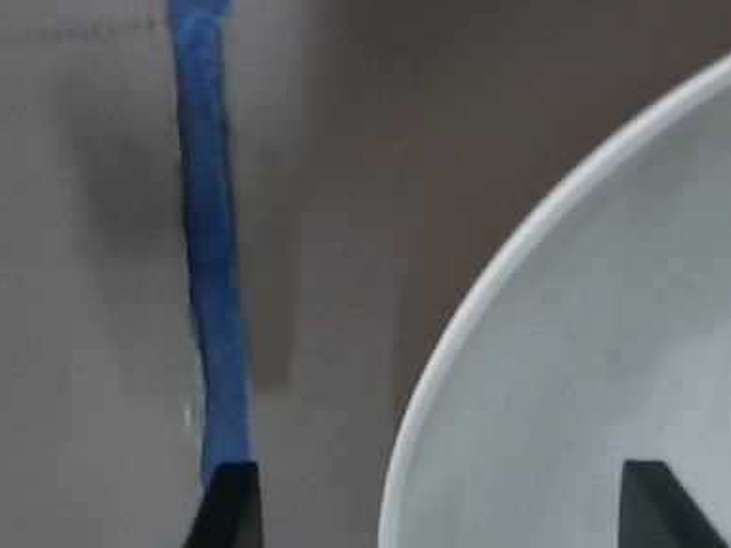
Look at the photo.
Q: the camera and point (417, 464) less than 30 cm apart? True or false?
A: true
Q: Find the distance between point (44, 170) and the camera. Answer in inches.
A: roughly 5.8 in
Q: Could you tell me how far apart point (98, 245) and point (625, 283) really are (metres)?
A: roughly 0.094 m
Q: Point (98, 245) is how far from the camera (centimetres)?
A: roughly 15.3 cm
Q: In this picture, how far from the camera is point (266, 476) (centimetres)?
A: roughly 17.8 cm
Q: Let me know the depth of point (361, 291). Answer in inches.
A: roughly 6.3 in
